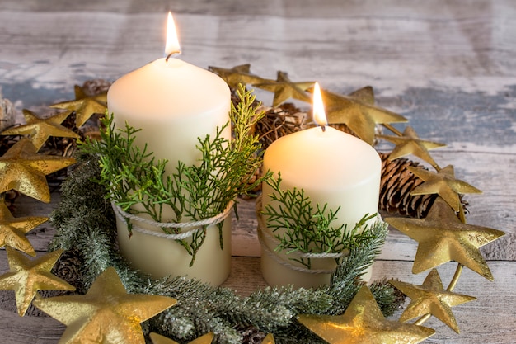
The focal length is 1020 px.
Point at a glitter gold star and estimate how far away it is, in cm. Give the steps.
Pixel: (446, 239)
Edges: (385, 220), (486, 263)
Size in the image = sqrt((486 - 385)^2 + (263 - 220)^2) = 110 px
Actual size: about 6.7 cm
Depth = focal length * actual size / size in the image = 1020 * 6.7 / 110 = 62.1 cm
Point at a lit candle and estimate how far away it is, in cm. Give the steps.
Pixel: (174, 139)
Edges: (169, 13), (179, 273)
Size in the image = sqrt((179 - 169)^2 + (273 - 13)^2) = 260 px
Actual size: about 15.1 cm
Depth = focal length * actual size / size in the image = 1020 * 15.1 / 260 = 59.2 cm
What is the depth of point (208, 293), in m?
0.599
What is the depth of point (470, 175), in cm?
78.9
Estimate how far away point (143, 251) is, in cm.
62.7
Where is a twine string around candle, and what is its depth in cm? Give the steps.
Pixel: (171, 224)
Edges: (116, 215), (225, 219)
Size in the image = sqrt((225 - 116)^2 + (219 - 215)^2) = 109 px
Actual size: about 6.5 cm
Depth = focal length * actual size / size in the image = 1020 * 6.5 / 109 = 60.8 cm
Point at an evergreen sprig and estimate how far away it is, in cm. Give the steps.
Pixel: (185, 181)
Edges: (101, 182), (260, 161)
Size in the image = sqrt((260 - 101)^2 + (182 - 161)^2) = 160 px
Actual size: about 9.3 cm
Depth = focal length * actual size / size in the image = 1020 * 9.3 / 160 = 59.3 cm
